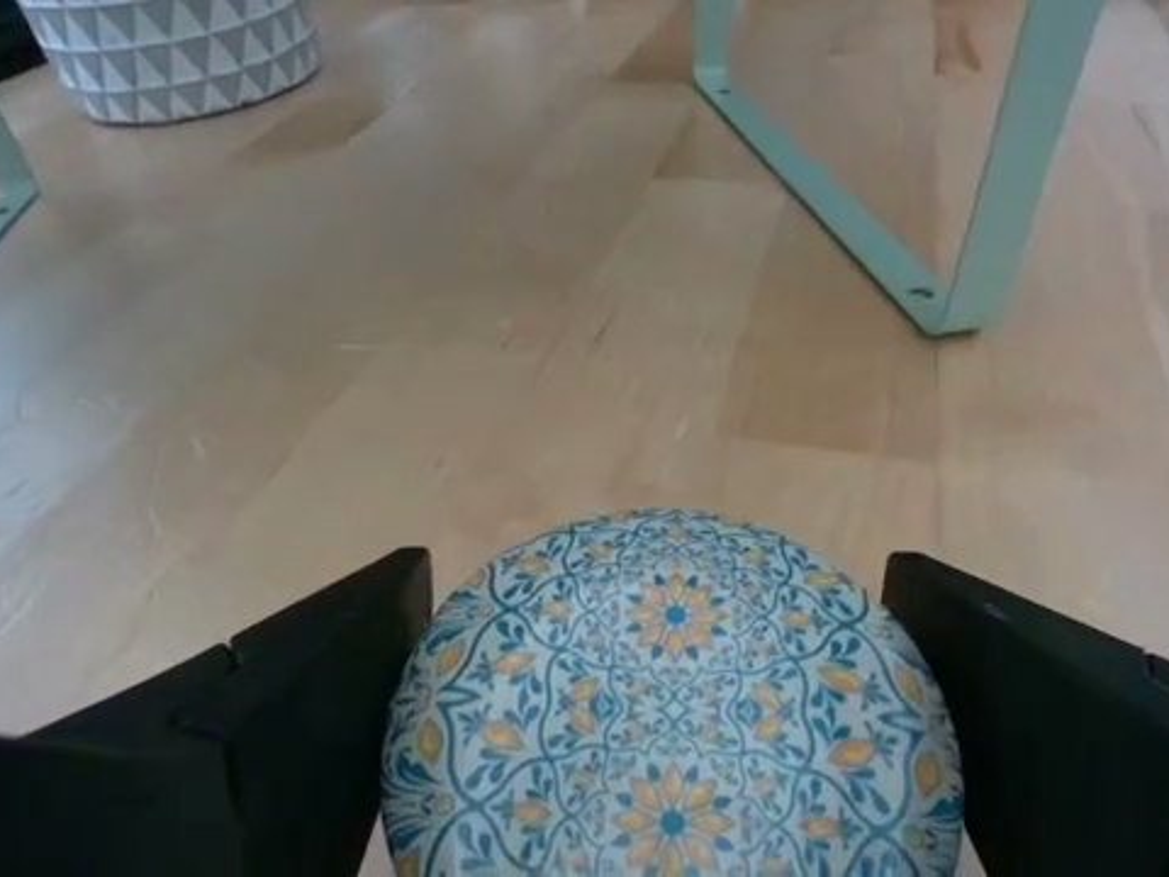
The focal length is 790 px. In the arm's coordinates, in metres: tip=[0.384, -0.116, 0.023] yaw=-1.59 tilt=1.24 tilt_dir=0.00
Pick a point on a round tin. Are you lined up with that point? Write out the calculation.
Round tin: at (675, 683)
Where the gripper would land, going straight down: (653, 703)
Error right in the image: about 0.000 m
Error up in the image: about -0.029 m (as if seen from straight overhead; perspective puts the point's pixel above the landing spot)
Image right, in the arm's axes = (cos(yaw), sin(yaw)) = (cos(-1.59), sin(-1.59)) = (-0.019, -1.000)
Image up, in the arm's axes = (-sin(yaw), cos(yaw)) = (1.000, -0.019)
Move = error right * image right + error up * image up = 0.000 * (-0.019, -1.000) + (-0.029) * (1.000, -0.019) = (-0.029, 0.001) m
Goal = tip + move = (0.384, -0.116) + (-0.029, 0.001) = (0.355, -0.115) m
Distance to move = sqrt((-0.029)^2 + 0.001^2) = 0.029 m
Lined up (within 0.02 m)? 0.029 >= 0.02, so no
